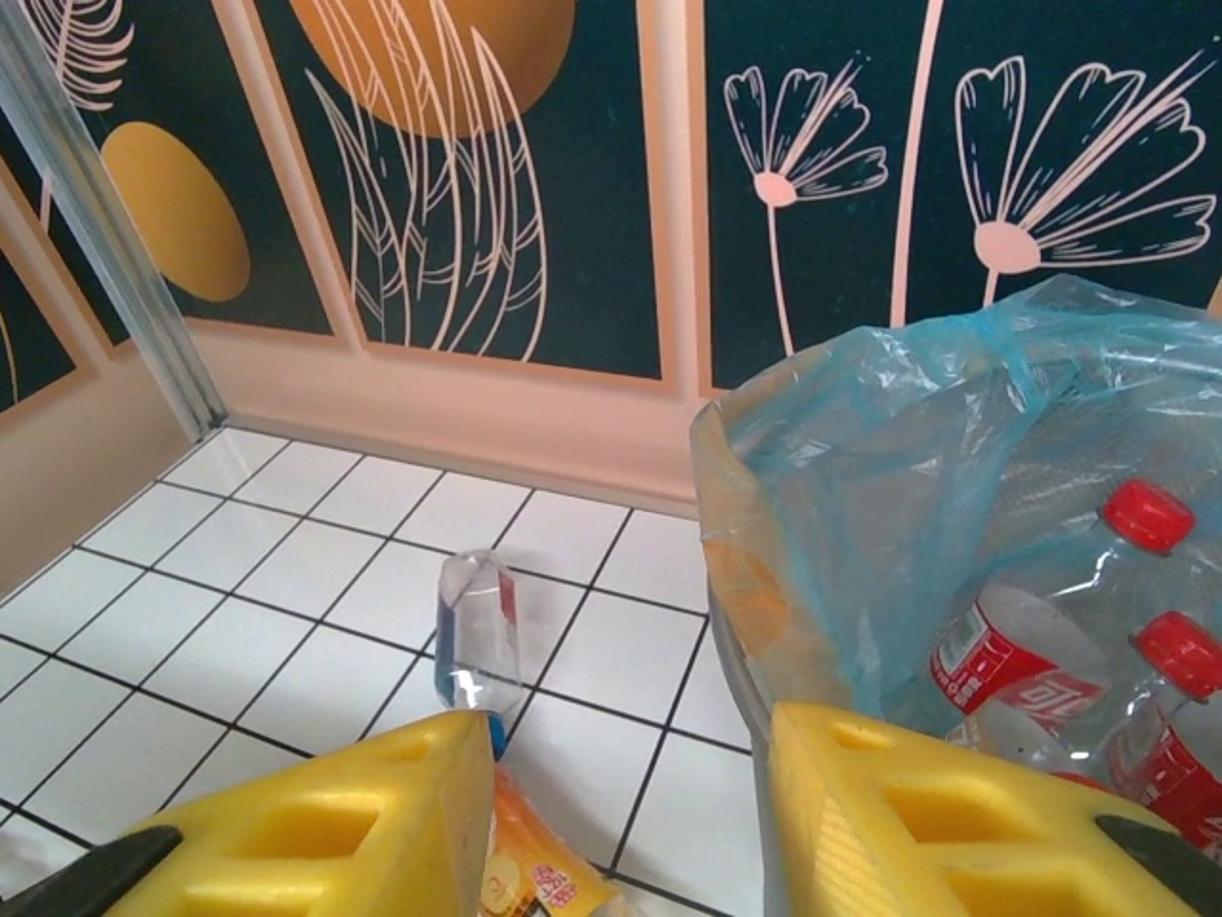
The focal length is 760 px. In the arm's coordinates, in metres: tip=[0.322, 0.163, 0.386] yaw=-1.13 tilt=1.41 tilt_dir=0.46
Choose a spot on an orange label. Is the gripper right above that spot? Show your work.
Orange label: at (545, 860)
Spot straight below the gripper: below the image
Offset right in the image ≈ -0.068 m
Offset up in the image ≈ 0.142 m
Image right, in the arm's axes = (cos(yaw), sin(yaw)) = (cos(-1.13), sin(-1.13)) = (0.427, -0.904)
Image up, in the arm's axes = (-sin(yaw), cos(yaw)) = (0.904, 0.427)
Move = offset right × image right + offset up × image up = -0.068 × (0.427, -0.904) + 0.142 × (0.904, 0.427) = (0.099, 0.122) m
Target = tip + move = (0.322, 0.163) + (0.099, 0.122) = (0.421, 0.285) m
Length of the move = √(0.099² + 0.122²) = 0.157 m
Lined up (within 0.02 m)? 0.157 ≥ 0.02, so no
